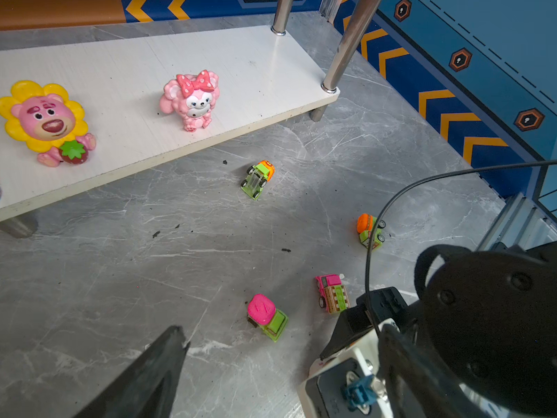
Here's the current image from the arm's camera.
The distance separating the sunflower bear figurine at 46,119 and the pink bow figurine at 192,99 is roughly 4.9 inches.
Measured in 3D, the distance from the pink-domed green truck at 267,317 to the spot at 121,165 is 8.7 inches.
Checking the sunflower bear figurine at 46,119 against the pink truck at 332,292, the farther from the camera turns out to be the pink truck.
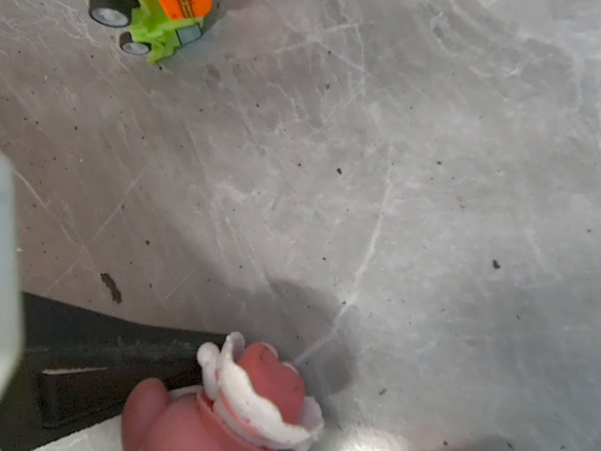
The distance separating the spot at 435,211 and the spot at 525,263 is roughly 1.2 inches.
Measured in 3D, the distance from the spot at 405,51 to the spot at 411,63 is 0.2 inches.
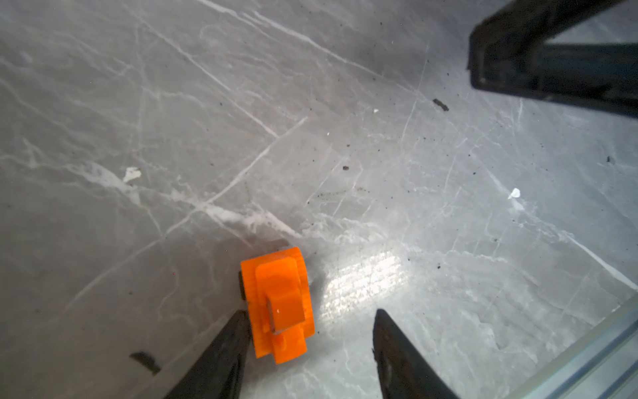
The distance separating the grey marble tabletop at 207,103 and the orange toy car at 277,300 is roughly 3.8 inches.
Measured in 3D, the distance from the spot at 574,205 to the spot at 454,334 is 6.1 inches.
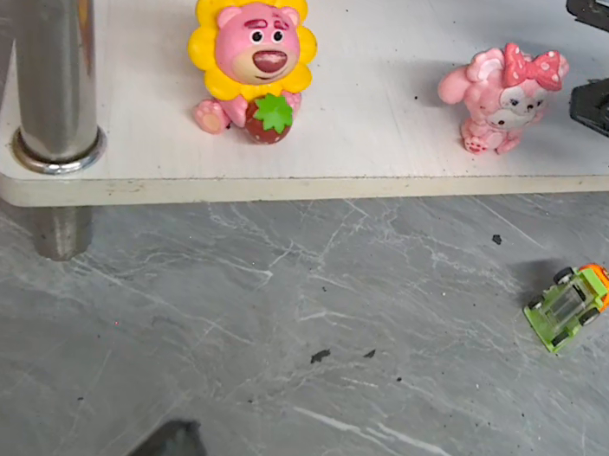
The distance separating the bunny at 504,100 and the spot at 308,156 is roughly 4.0 inches.
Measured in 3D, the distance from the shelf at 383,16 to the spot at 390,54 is 1.4 inches.
